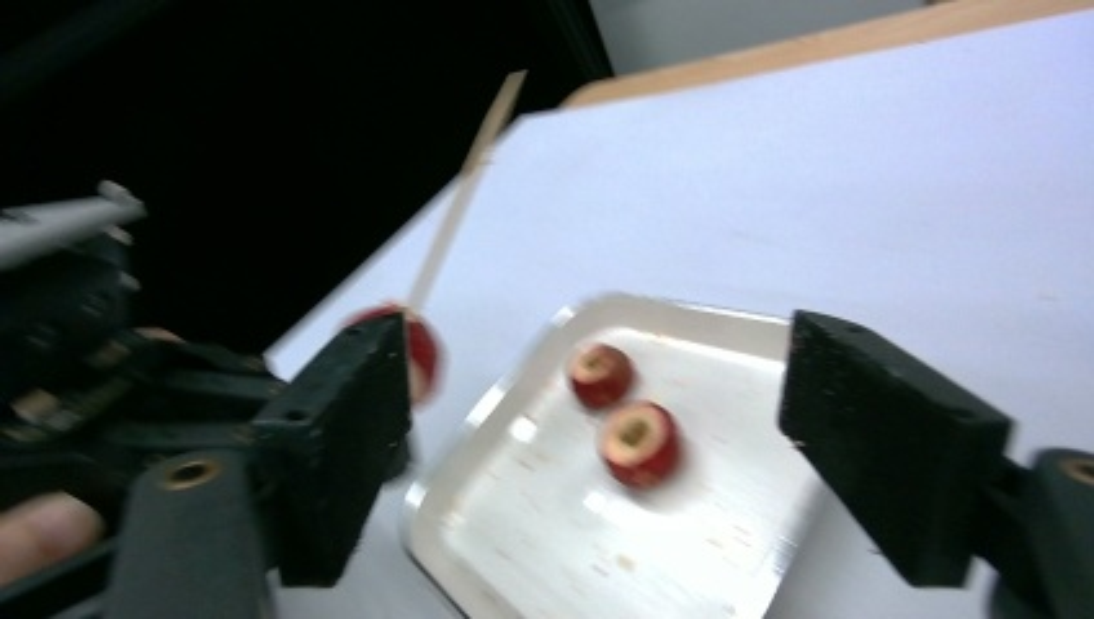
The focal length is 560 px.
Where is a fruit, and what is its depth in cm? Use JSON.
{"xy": [641, 434], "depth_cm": 20.6}
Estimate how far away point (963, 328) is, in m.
0.191
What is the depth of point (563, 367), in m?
0.284
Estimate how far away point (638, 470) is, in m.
0.196
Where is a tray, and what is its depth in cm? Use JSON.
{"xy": [540, 542], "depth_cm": 21.5}
